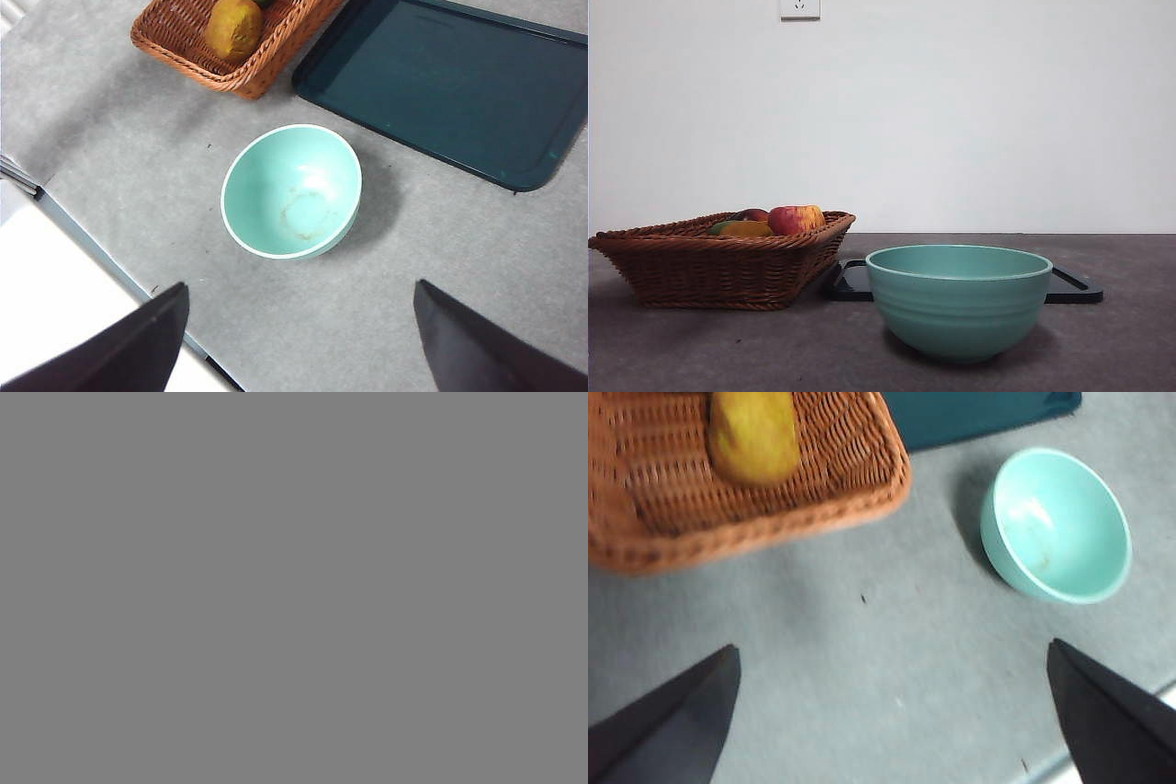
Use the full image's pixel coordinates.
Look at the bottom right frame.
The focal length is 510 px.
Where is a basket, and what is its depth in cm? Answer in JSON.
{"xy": [866, 475], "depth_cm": 34.6}
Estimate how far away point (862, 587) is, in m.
0.359
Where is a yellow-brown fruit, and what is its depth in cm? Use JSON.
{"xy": [755, 427], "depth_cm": 30.7}
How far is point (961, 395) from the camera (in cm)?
46.0
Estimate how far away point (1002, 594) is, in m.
0.404
